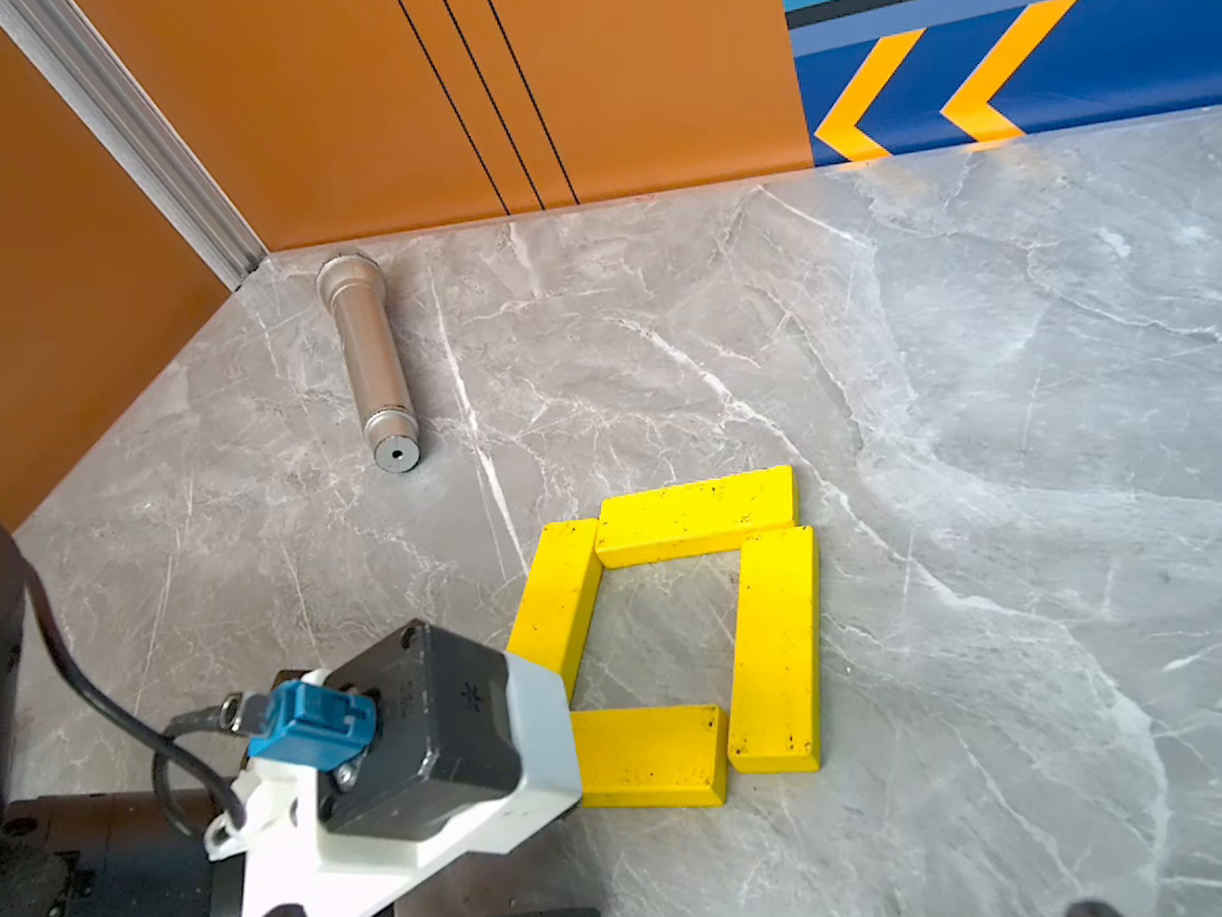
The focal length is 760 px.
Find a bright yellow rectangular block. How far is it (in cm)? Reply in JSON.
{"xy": [780, 573], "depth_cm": 29.7}
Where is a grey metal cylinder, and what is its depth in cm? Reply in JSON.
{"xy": [353, 288], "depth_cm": 53.9}
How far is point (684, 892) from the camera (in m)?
0.25
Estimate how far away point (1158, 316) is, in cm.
33.0
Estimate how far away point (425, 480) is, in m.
0.43
